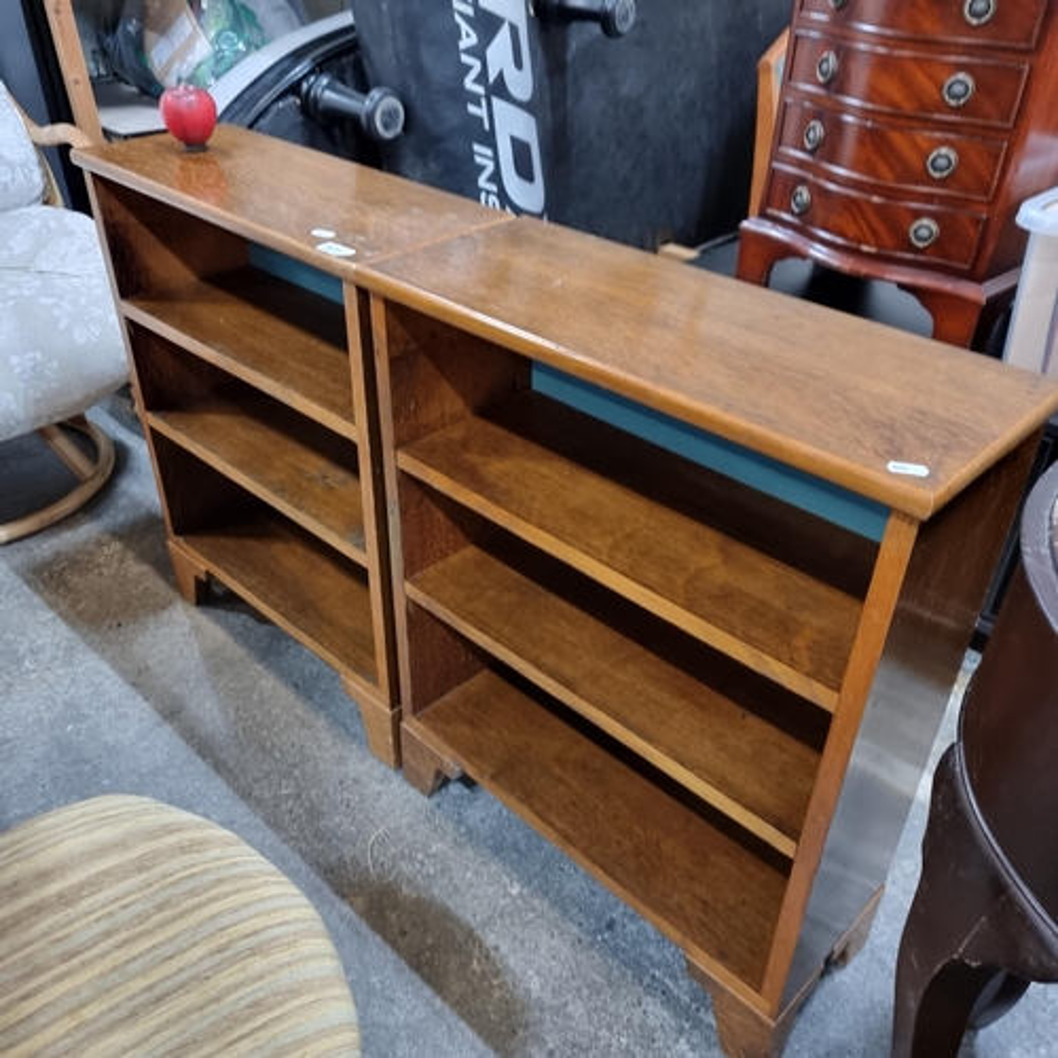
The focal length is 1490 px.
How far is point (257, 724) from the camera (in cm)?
222.3
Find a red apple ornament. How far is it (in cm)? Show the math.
Location: (189, 115)
Opposite edges: (174, 89), (204, 149)
Span in pixels = √((204 - 174)² + (149 - 89)²) = 67 px
Actual span ≈ 9.1 cm
Depth = focal length × actual span / span in pixels = 1490 × 9.1 / 67 = 202.4 cm
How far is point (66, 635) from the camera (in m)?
2.391
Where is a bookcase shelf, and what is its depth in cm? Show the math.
Location: (640, 538)
Opposite edges: (449, 428), (847, 657)
Span in pixels = √((847 - 449)² + (657 - 428)²) = 459 px
Actual span ≈ 51.8 cm
Depth = focal length × actual span / span in pixels = 1490 × 51.8 / 459 = 168.2 cm
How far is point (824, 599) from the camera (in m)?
1.601
